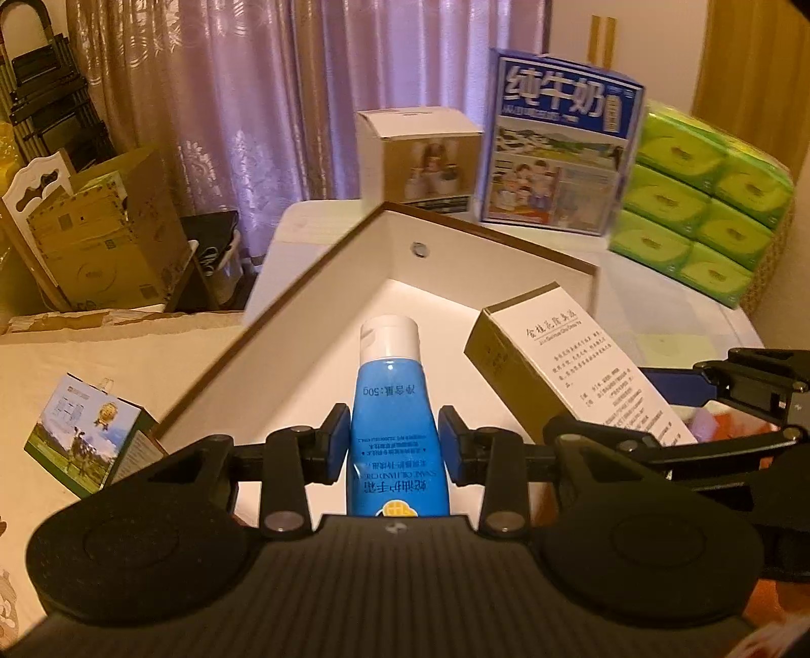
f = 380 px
How much is the width of the white cap near (x=386, y=336), in cm? Roughly is fine. Digits only.
3
